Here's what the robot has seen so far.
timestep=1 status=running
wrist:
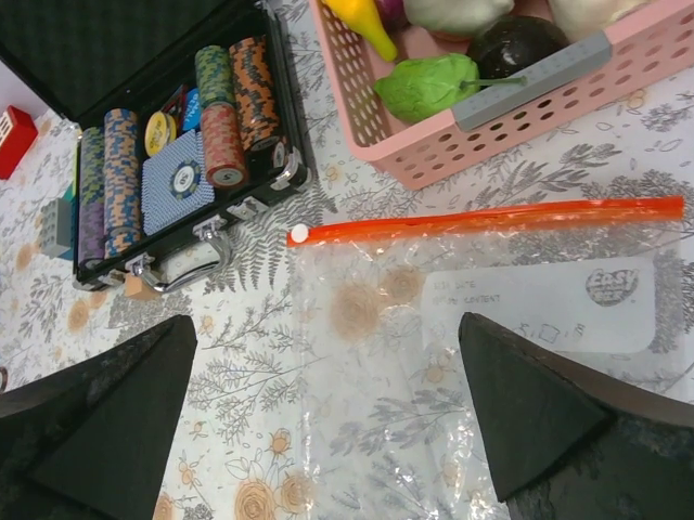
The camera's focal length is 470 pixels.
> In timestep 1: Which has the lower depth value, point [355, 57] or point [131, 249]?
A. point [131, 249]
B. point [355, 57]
B. point [355, 57]
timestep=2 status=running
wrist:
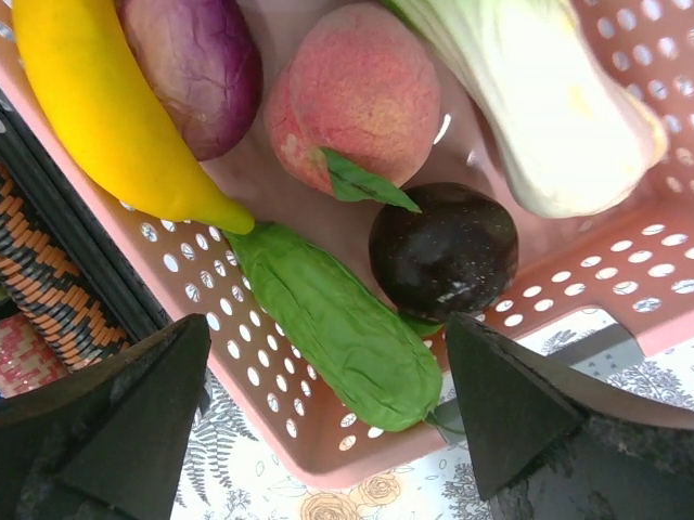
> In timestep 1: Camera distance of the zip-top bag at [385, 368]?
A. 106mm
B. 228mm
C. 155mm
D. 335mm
D. 335mm
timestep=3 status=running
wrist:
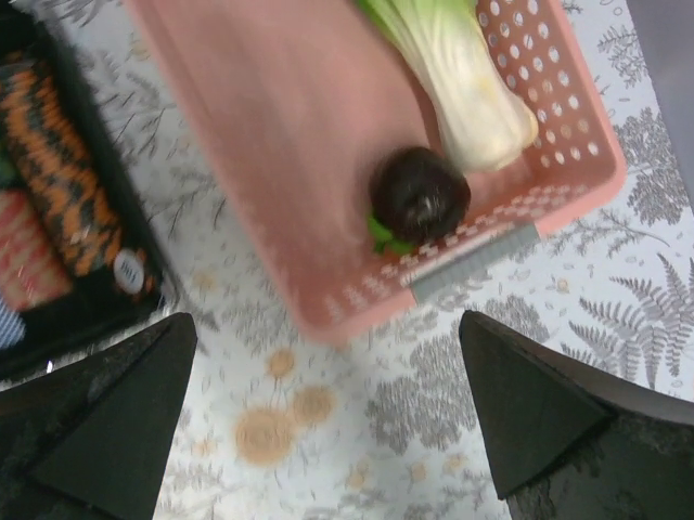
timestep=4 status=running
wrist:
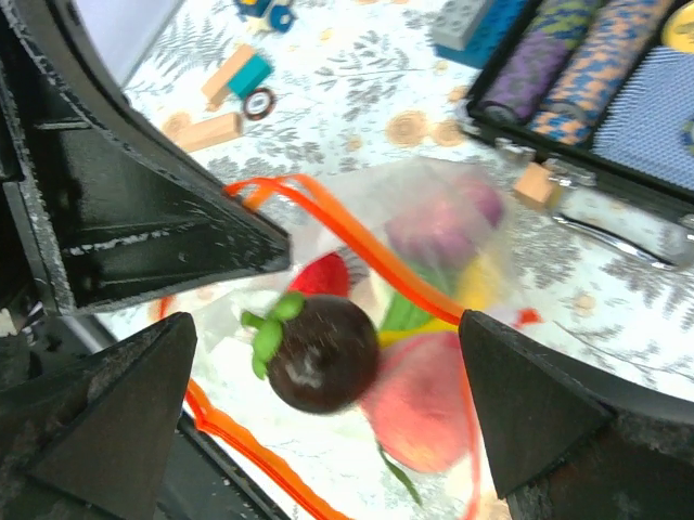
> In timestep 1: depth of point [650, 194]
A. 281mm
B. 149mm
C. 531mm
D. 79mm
A. 281mm
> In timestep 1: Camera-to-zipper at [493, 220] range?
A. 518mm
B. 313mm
B. 313mm
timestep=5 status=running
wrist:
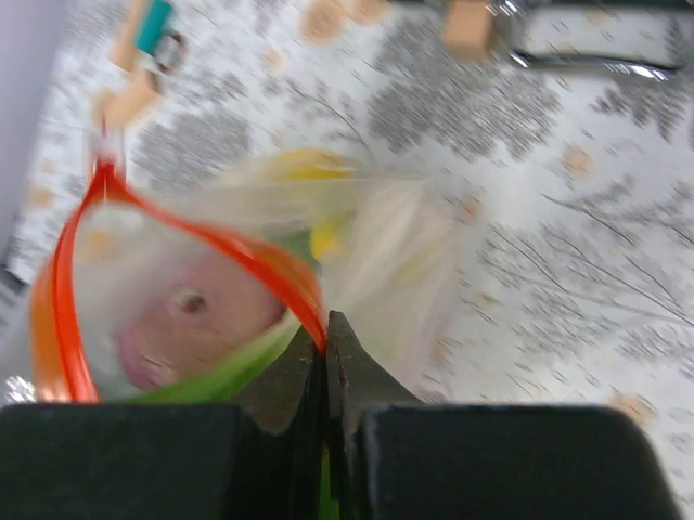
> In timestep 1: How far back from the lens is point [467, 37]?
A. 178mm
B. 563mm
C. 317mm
C. 317mm
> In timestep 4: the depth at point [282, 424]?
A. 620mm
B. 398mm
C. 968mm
B. 398mm
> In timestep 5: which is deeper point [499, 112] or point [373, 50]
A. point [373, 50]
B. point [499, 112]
A. point [373, 50]
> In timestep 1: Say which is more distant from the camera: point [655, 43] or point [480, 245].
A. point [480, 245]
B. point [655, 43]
A. point [480, 245]
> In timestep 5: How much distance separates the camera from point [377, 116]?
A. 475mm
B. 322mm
B. 322mm
